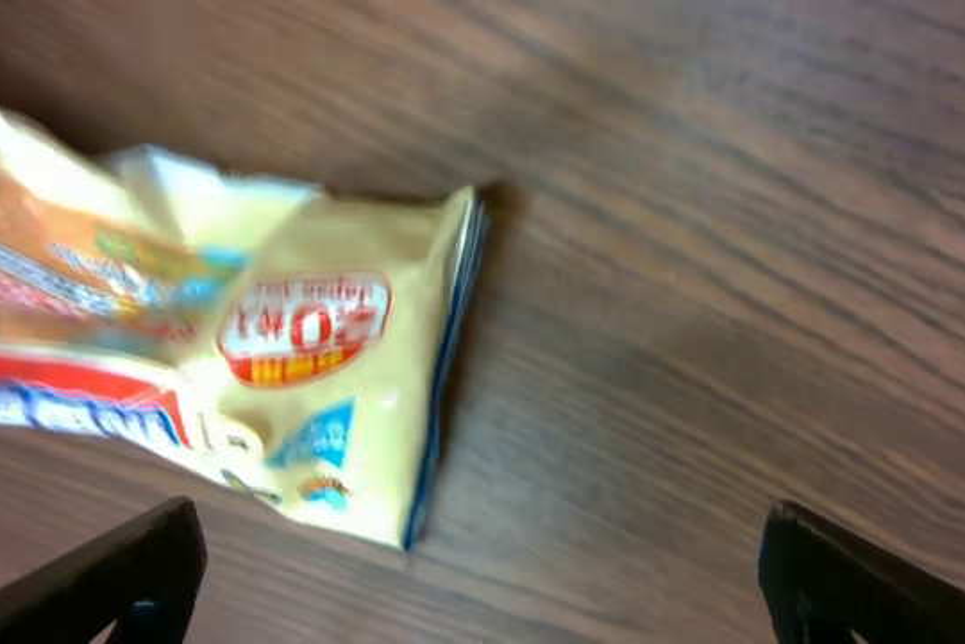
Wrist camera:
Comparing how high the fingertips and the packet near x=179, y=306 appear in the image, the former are lower.
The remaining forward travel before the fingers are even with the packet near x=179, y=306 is 8.3 centimeters.
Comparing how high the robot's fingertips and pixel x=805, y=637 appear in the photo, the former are higher.
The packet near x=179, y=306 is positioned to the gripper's left.
